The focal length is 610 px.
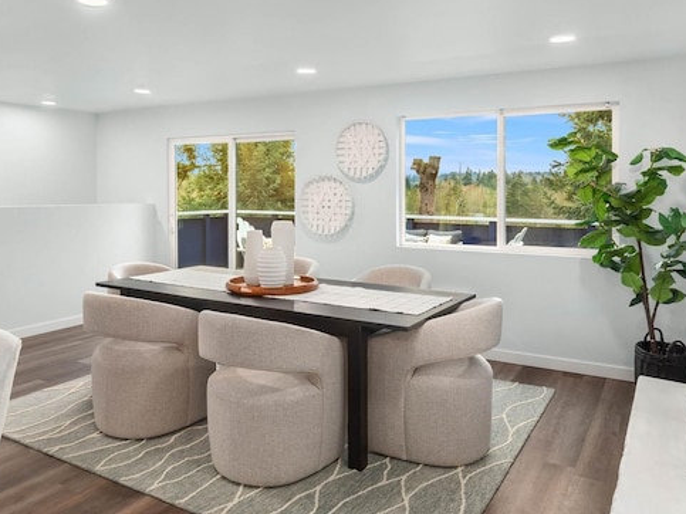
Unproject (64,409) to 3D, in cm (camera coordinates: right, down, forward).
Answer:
(-172, 94, 368)

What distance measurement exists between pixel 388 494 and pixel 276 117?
4.10 metres

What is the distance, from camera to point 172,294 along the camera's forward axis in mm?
3524

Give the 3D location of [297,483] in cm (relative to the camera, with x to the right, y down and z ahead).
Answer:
(-21, 105, 280)

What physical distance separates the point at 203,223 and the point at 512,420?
4.28 m

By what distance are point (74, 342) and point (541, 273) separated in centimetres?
401

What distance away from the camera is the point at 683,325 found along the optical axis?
14.2 ft

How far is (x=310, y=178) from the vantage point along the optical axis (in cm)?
575

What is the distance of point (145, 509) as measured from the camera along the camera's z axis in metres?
2.55

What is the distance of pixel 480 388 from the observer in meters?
3.01

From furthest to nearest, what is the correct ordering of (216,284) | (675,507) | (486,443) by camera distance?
(216,284) > (486,443) > (675,507)

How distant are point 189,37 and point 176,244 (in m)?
3.54

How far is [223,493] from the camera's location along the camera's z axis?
2.69 meters

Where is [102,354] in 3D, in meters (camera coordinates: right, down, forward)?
(-1.33, 0.54, 3.30)

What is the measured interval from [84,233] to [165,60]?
2.52 meters

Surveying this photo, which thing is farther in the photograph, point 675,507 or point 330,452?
point 330,452

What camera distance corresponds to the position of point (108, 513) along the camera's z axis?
251cm

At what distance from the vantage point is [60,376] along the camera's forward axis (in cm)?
435

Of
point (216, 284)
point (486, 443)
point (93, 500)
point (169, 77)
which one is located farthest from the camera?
point (169, 77)

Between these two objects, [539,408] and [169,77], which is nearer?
[539,408]

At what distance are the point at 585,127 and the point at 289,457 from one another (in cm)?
341

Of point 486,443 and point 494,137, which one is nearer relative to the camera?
point 486,443

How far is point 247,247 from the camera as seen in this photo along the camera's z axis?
365cm
